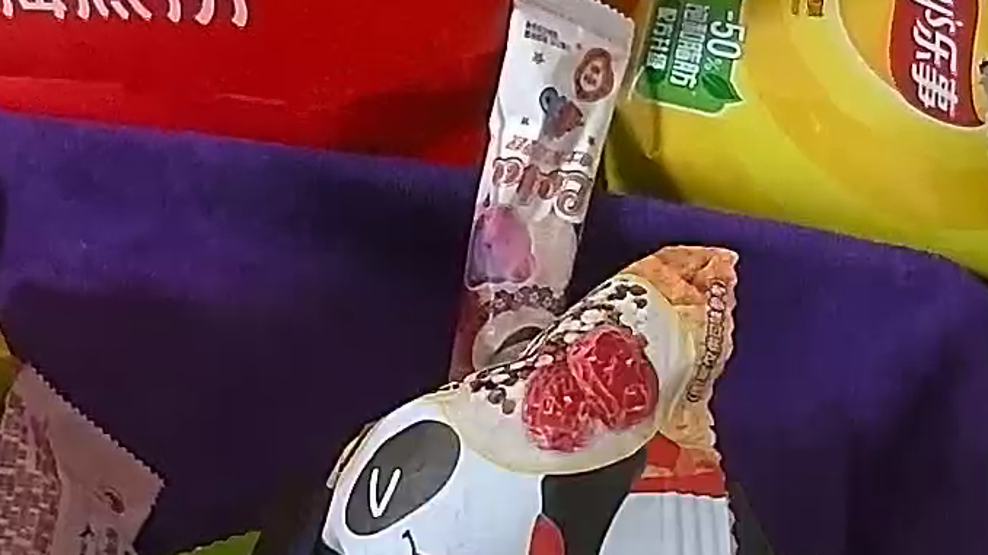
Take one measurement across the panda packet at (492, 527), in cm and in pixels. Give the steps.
Physical span ≈ 4.5 cm
Edges: (325, 527), (730, 527)
Span in pixels = 730 − 325 = 405 px
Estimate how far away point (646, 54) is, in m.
0.234
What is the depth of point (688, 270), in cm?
10.9
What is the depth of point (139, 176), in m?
0.256
